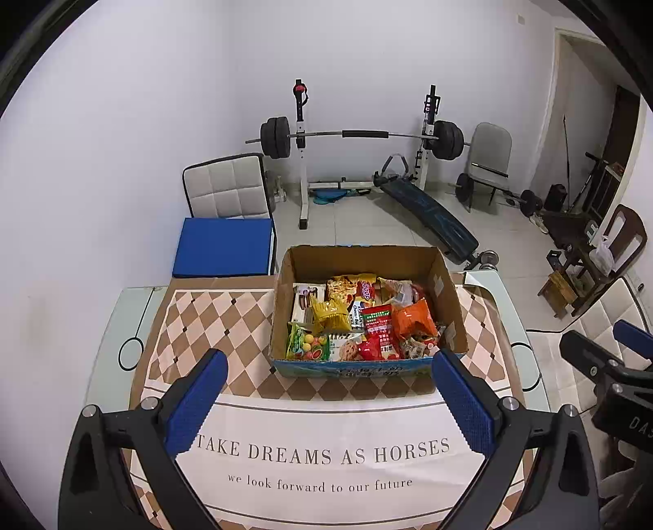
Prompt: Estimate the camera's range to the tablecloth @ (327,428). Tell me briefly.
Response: 374 millimetres, roughly.

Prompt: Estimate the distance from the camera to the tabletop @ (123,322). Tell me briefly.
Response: Its depth is about 534 millimetres.

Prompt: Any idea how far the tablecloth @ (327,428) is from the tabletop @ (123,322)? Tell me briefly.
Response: Looks like 626 millimetres.

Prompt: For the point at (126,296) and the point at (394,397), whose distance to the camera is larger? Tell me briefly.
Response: The point at (126,296) is deeper.

